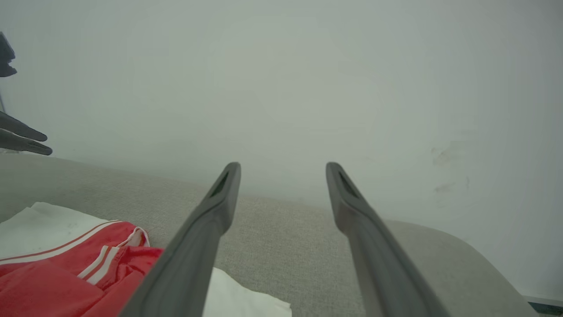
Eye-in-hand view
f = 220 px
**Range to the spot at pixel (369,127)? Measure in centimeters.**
52.0 cm

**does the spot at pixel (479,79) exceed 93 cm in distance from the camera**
nope

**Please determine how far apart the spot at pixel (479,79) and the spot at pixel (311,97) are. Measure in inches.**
14.7 in

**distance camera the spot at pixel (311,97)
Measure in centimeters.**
51.8 cm

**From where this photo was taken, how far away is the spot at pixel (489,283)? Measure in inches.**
11.5 in

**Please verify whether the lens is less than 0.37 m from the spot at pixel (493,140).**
nope

